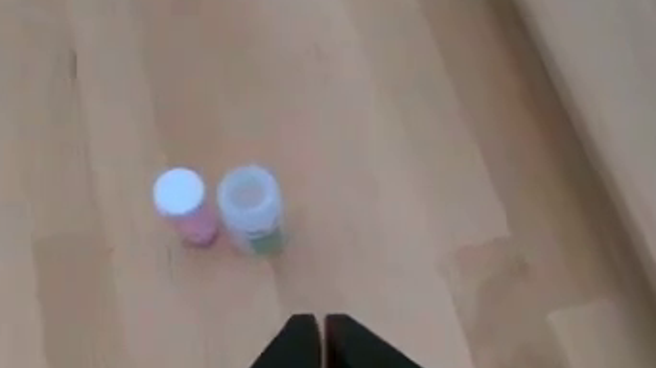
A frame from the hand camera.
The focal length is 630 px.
Input: In the left-right direction, how far is the pink bottle seen at (181, 202) from the fingers?
1) right: 5.2 cm 2) left: 5.2 cm
Output: 2
Input: How much more forward travel do the fingers need to be level with the pink bottle seen at (181, 202)?
1) 21.4 cm 2) 13.3 cm
Output: 1
